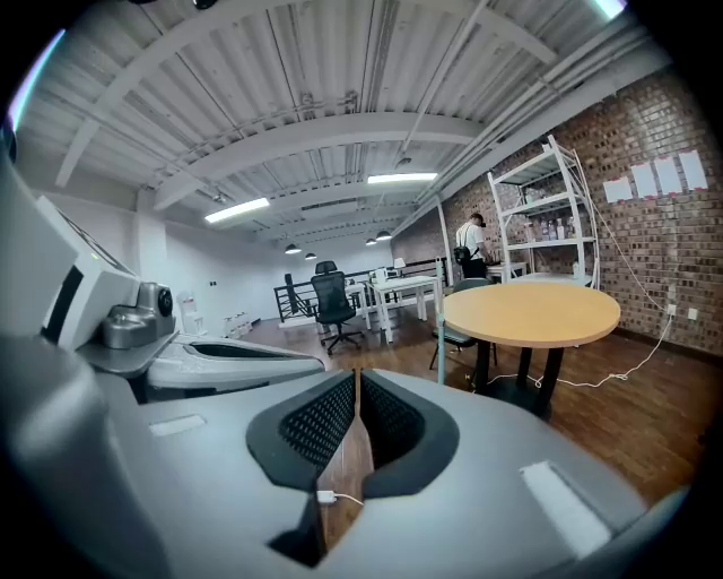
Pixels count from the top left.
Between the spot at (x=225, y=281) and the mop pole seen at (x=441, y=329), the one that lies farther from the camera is the spot at (x=225, y=281).
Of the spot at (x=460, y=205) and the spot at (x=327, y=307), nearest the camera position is the spot at (x=327, y=307).
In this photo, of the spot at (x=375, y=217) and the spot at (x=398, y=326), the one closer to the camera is the spot at (x=398, y=326).
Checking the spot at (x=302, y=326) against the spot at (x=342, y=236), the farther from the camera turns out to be the spot at (x=342, y=236).
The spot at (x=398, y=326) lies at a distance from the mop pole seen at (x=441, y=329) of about 2.2 metres.
